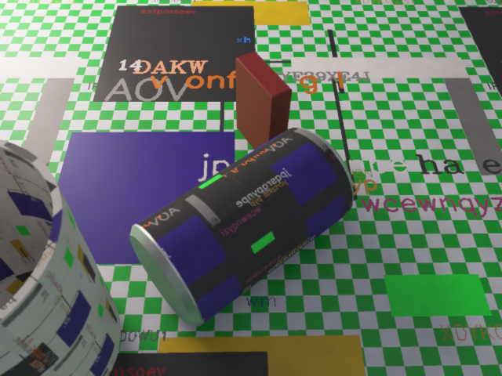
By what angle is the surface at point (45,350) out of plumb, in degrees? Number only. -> 1
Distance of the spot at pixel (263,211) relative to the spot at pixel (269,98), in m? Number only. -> 0.084
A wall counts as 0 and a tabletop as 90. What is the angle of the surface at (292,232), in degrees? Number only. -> 27
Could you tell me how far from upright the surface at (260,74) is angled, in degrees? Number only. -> 89
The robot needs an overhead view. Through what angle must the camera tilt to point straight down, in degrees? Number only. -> 36
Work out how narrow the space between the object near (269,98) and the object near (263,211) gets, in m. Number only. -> 0.009
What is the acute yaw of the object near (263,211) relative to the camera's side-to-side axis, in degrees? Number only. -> 40
